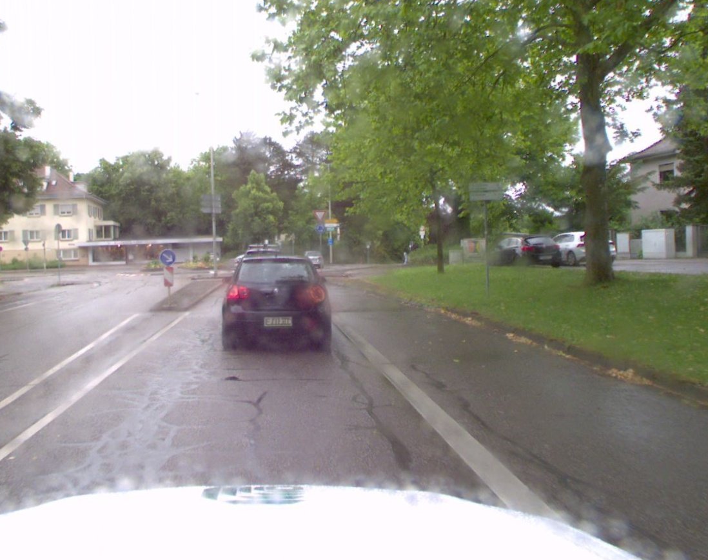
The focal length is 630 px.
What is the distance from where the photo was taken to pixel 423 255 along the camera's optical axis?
142 ft

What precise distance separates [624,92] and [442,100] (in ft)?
37.7

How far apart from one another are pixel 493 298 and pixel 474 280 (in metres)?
5.44

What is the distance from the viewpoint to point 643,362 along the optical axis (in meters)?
8.47

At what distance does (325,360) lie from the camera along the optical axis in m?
8.89

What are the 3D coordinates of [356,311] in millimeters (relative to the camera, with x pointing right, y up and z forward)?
(-82, -753, 15478)

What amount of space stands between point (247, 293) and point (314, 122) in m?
5.39

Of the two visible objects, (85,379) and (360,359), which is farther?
(360,359)

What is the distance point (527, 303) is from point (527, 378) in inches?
271

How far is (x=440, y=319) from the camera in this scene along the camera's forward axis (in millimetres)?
14490

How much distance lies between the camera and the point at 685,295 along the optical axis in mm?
13121

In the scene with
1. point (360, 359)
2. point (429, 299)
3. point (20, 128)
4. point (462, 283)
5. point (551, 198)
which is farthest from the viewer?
point (551, 198)

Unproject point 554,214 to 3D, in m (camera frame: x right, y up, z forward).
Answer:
(15.28, 5.28, 53.27)

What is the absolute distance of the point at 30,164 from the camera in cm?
2548

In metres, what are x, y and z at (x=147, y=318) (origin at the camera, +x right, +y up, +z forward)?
(-4.77, -0.88, 13.73)

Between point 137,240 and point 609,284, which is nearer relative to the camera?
point 609,284

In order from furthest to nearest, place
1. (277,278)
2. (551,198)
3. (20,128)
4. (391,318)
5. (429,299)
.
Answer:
(551,198), (20,128), (429,299), (391,318), (277,278)

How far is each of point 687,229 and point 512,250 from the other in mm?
14113

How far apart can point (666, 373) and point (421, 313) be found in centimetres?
765

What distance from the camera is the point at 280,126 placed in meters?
13.1

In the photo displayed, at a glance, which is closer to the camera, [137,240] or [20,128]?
[20,128]

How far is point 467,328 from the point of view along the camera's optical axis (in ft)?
41.7

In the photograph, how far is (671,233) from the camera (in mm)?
34486
